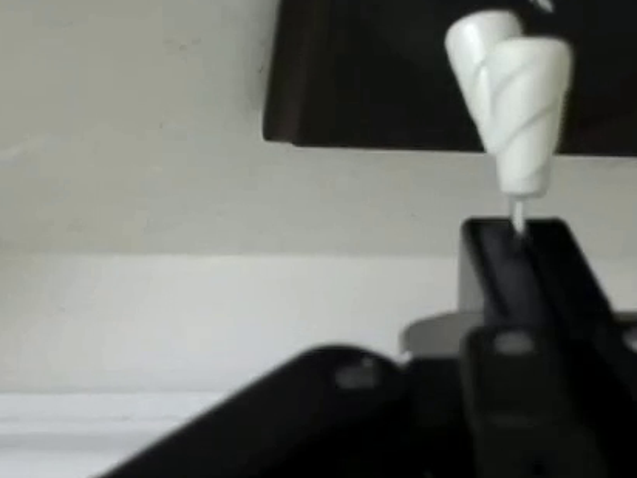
Q1. What is the direct line distance between pixel (340, 296) and pixel (327, 430) (mm)?
A1. The segment joining pixel (340, 296) and pixel (327, 430) has a length of 226 millimeters.

Q2. the depth at pixel (520, 336) (mm)?
A2. The range from the camera to pixel (520, 336) is 129 millimeters.

Q3. Please tell me the depth of pixel (327, 430) as seen from the camera. (Unit: mm)
A3. Along the camera's viewing axis, pixel (327, 430) is 112 millimeters out.

Q4. How far is pixel (475, 266) beyond pixel (416, 410) as seen from the camera (mm)?
A4. Pixel (475, 266) is more remote from the camera than pixel (416, 410) by 29 millimeters.

Q5. Please compute the straight-line distance between pixel (224, 149) and pixel (620, 358). (Unit: mm)
A5. As the crow flies, pixel (224, 149) to pixel (620, 358) is 182 millimeters.

Q6. What distance is pixel (224, 149) from the camera at (mm)?
A6. Pixel (224, 149) appears at a camera distance of 295 millimeters.

Q7. Depth estimate for pixel (340, 296), please. (Unit: mm)
A7. The photo places pixel (340, 296) at a depth of 337 millimeters.

